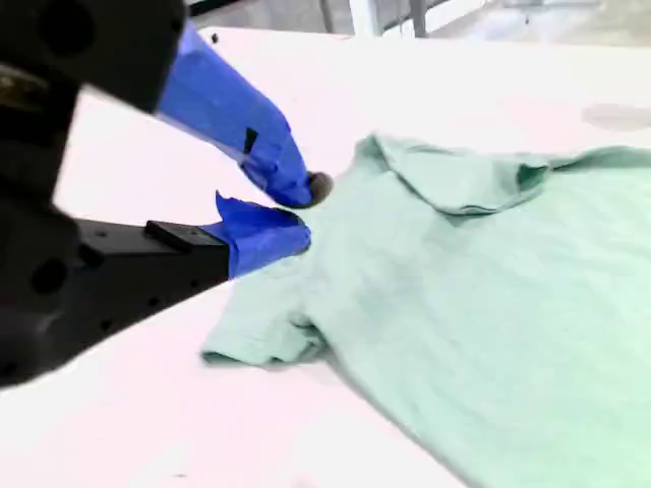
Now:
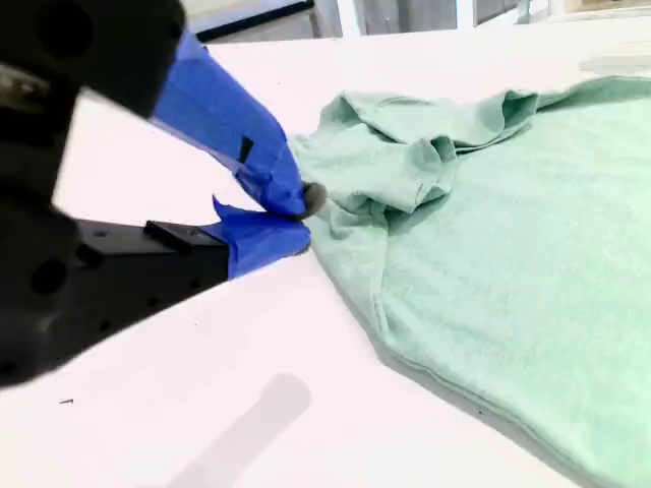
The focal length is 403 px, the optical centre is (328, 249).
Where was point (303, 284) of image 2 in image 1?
[335, 311]
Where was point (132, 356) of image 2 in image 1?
[204, 382]
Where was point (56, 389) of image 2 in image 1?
[151, 413]
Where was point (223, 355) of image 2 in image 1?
[278, 383]
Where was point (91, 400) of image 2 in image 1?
[181, 423]
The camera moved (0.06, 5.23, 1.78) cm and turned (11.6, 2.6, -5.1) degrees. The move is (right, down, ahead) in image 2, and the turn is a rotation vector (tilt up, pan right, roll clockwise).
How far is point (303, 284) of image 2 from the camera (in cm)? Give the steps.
Same point in image 1: (335, 311)
Lens distortion: small
Without the rotation = (335, 311) rotated by (-11.6, -2.6, 5.1) degrees = (307, 398)
Shift in y = 398 - 284 = 114 px
Pixels from centre = 398 - 249 = 149 px
Depth = (focal length * move down - pixels from centre * move ahead) / shift = (403 * 5.23 - 149 * 1.78) / 114 = (2107.69 - 265.22) / 114 = 1842.47 / 114 = 16.2 cm
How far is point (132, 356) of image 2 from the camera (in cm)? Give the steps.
Same point in image 1: (204, 382)
Lens distortion: small
Without the rotation = (204, 382) rotated by (-11.6, -2.6, 5.1) degrees = (154, 469)
Shift in y = 469 - 356 = 113 px
Pixels from centre = 469 - 249 = 220 px
Depth = (focal length * move down - pixels from centre * move ahead) / shift = (403 * 5.23 - 220 * 1.78) / 113 = (2107.69 - 391.6) / 113 = 1716.09 / 113 = 15.2 cm
